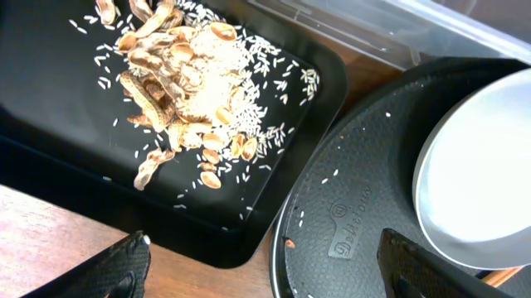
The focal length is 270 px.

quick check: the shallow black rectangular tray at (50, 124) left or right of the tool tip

Relative to the end effector, the shallow black rectangular tray at (50, 124) falls on the left.

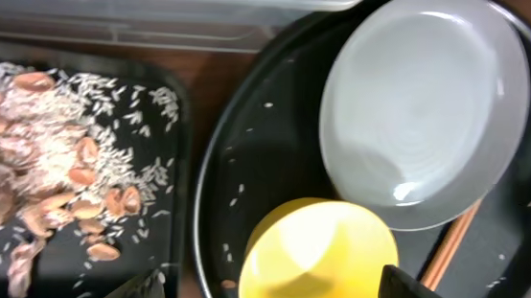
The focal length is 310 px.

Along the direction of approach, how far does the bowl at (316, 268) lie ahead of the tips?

For the fingertips to be even with the bowl at (316, 268), the arm must advance 5.3 inches.

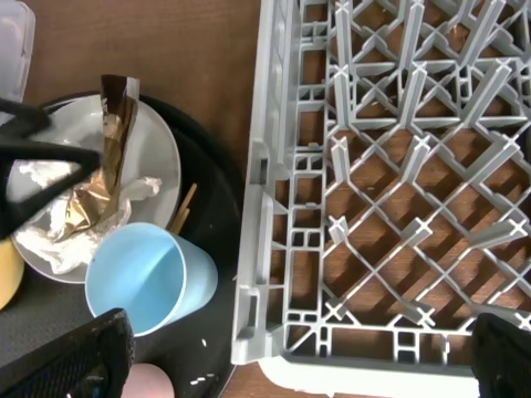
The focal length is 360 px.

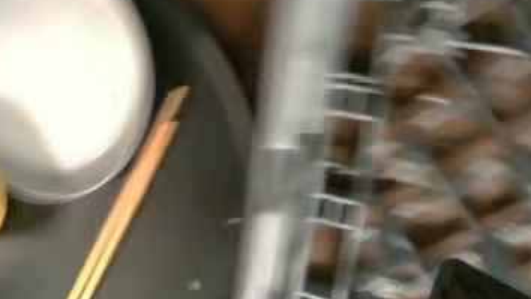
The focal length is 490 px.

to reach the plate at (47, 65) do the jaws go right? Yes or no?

No.

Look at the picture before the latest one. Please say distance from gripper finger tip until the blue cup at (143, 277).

Distance from the fingertips to the blue cup at (143, 277): 9.1 inches.

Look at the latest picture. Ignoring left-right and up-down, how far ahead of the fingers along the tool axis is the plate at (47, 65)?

The along-axis distance from the fingertips to the plate at (47, 65) works out to 10.9 inches.

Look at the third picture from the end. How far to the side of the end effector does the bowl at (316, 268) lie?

The left/right gap between the gripper fingers and the bowl at (316, 268) measures 1.5 inches to the right.

